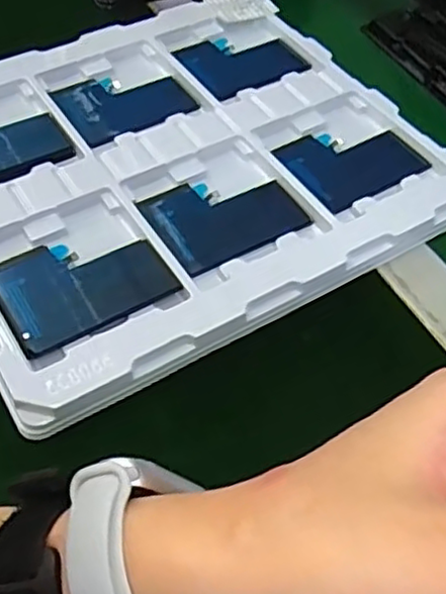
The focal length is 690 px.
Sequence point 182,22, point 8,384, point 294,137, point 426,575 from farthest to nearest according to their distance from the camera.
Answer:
point 182,22
point 294,137
point 8,384
point 426,575

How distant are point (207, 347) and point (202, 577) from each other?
20.6 centimetres

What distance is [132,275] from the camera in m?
0.396

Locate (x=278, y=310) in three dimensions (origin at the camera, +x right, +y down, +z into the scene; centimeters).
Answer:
(3.2, 0.7, 40.0)

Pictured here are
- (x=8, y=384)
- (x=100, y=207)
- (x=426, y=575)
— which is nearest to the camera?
(x=426, y=575)

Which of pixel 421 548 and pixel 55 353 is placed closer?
pixel 421 548

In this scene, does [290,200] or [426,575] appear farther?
[290,200]

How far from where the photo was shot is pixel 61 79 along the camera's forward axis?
512 millimetres

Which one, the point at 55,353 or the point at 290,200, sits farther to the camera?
the point at 290,200

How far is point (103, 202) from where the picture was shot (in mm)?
436

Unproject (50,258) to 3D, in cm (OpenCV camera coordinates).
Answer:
(-10.2, -2.3, 40.0)

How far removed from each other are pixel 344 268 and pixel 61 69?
27.3 centimetres

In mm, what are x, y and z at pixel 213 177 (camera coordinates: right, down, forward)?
(-6, -81, 457)

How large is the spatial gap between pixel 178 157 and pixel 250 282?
4.66 inches

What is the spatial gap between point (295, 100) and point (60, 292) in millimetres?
238

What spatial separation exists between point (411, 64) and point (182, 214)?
11.11 inches

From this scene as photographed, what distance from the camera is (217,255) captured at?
1.357ft

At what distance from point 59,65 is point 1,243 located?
18.3cm

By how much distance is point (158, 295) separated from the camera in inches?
15.27

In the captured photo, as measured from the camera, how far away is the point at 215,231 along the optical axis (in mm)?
427

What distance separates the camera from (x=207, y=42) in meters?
0.557

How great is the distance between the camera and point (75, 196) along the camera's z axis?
0.434 metres

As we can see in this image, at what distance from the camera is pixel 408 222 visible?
0.427 meters
